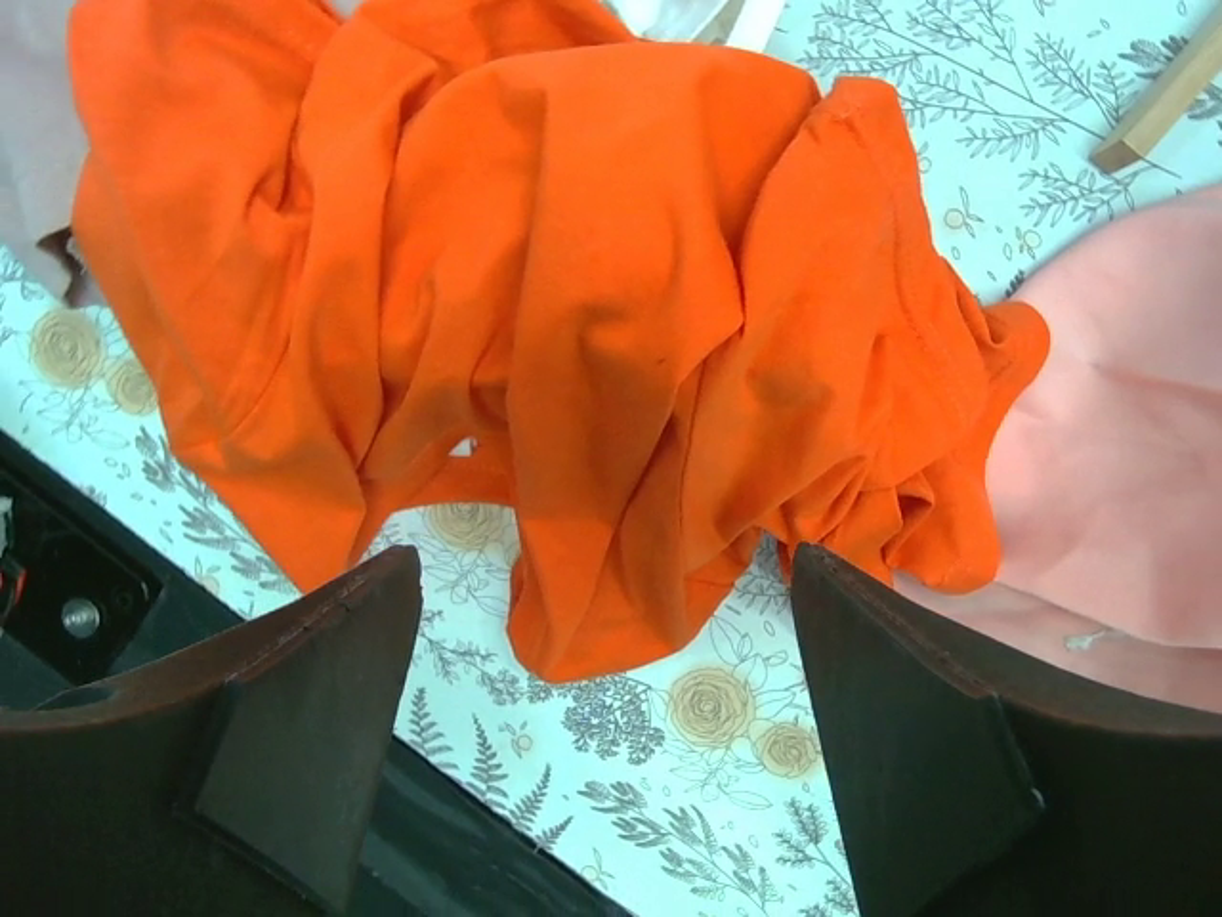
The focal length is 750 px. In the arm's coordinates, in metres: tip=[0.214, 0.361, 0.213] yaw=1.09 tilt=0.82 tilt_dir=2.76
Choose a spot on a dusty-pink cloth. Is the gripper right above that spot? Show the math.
Dusty-pink cloth: pixel (1104, 459)
Spot straight below the gripper: (644, 503)
Offset right in the image ≈ 0.188 m
Offset up in the image ≈ 0.014 m
Image right, in the arm's axes = (cos(yaw), sin(yaw)) = (cos(1.09), sin(1.09)) = (0.462, 0.887)
Image up, in the arm's axes = (-sin(yaw), cos(yaw)) = (-0.887, 0.462)
Move = offset right · image right + offset up · image up = 0.188 · (0.462, 0.887) + 0.014 · (-0.887, 0.462) = (0.074, 0.173) m
New position = tip + move = (0.214, 0.361) + (0.074, 0.173) = (0.288, 0.534) m
Distance to move = √(0.074² + 0.173²) = 0.188 m
Lined up (within 0.02 m)? 0.188 ≥ 0.02, so no
